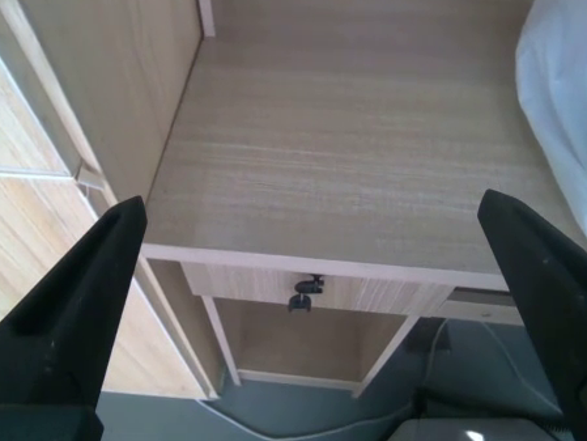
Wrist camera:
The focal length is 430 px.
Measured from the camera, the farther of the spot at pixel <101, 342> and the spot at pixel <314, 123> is the spot at pixel <314, 123>.
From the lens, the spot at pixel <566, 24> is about 18 in away.
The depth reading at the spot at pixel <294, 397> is 38 in.
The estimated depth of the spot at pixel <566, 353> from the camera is 4 in.
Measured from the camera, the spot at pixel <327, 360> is 35 in away.
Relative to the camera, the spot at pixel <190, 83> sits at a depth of 19 in.
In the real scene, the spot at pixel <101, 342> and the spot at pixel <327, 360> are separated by 34 in, point to point.
